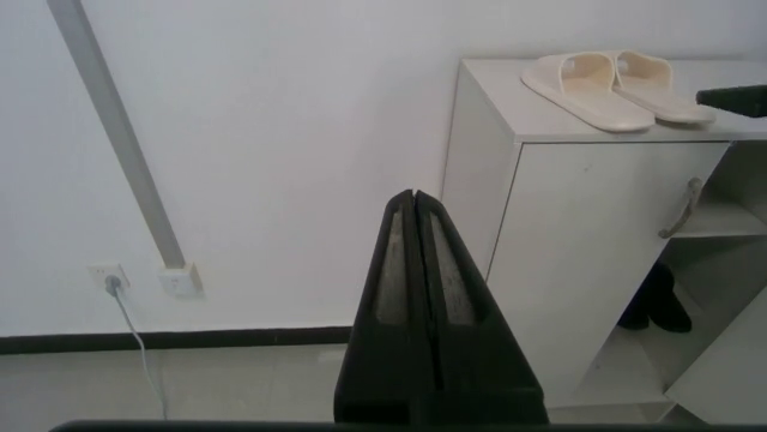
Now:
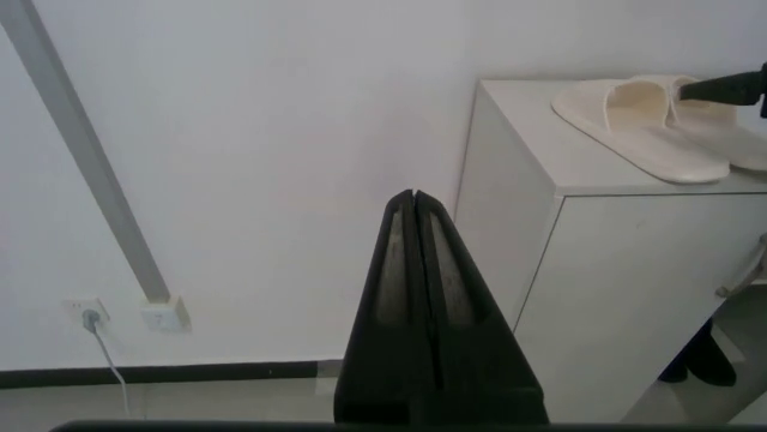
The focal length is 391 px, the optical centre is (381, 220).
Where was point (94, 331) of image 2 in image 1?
[115, 296]
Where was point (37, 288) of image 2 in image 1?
[67, 255]
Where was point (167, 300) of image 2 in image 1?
[182, 266]
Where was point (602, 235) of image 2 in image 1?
[556, 178]
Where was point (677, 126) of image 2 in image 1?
[621, 91]
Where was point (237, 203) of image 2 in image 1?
[248, 173]
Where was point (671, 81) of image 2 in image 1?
[617, 53]
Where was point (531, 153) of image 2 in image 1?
[498, 112]
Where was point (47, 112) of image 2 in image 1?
[84, 90]
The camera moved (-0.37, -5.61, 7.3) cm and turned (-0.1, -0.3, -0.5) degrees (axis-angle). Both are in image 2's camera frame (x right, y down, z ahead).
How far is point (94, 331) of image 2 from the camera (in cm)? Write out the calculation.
Same point in image 1: (115, 296)
Lens distortion: small
With the camera's turn undone = (115, 296) rotated by (0.1, 0.3, 0.5) degrees = (117, 293)
Shift in y = 293 - 331 = -38 px
Pixels from centre = 293 - 220 = 73 px
Depth = (focal length * move down - pixels from centre * move ahead) / shift = (391 * (-5.61) - 73 * 7.3) / (-38) = (-2193.51 - 532.9) / (-38) = -2726.41 / (-38) = 71.7 cm
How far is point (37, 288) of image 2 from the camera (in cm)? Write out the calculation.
Same point in image 1: (67, 255)
Lens distortion: small
With the camera's turn undone = (67, 255) rotated by (0.1, 0.3, 0.5) degrees = (70, 251)
Shift in y = 251 - 288 = -37 px
Pixels from centre = 251 - 220 = 31 px
Depth = (focal length * move down - pixels from centre * move ahead) / shift = (391 * (-5.61) - 31 * 7.3) / (-37) = (-2193.51 - 226.3) / (-37) = -2419.81 / (-37) = 65.4 cm
